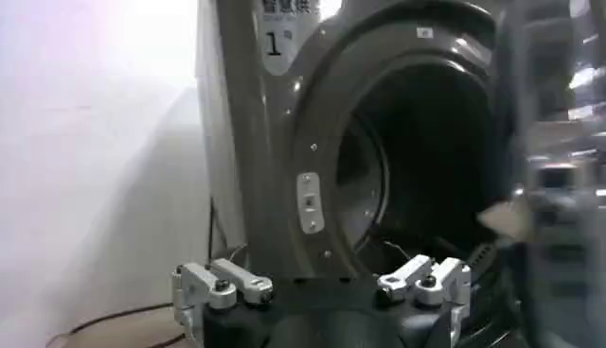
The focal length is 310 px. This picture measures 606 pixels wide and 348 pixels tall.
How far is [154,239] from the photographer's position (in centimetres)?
112.3

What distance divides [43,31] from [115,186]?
561mm

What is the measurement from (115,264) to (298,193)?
95.9cm

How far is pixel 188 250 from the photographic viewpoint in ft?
3.821

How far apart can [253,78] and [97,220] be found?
95.3 centimetres

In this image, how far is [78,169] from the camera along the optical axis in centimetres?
105.0

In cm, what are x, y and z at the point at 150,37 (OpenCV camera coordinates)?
(-55.9, -50.8, 115.0)

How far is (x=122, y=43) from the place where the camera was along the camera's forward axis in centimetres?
111.6

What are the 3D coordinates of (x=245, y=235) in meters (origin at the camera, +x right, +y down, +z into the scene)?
(-0.076, 0.084, 0.428)

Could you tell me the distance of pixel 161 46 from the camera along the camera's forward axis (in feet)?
3.819

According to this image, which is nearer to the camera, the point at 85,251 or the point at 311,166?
the point at 311,166

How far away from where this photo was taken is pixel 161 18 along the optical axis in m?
1.168

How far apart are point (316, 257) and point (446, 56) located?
0.383 meters

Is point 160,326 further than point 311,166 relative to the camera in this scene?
Yes

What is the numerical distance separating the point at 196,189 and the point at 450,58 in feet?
3.180

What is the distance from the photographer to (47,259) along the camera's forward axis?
39.57 inches

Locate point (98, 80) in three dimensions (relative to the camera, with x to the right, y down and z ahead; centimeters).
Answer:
(-70.6, -32.7, 108.3)

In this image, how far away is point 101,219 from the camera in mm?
1067

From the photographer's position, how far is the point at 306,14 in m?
0.418

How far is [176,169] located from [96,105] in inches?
13.53

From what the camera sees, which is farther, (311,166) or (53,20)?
(53,20)
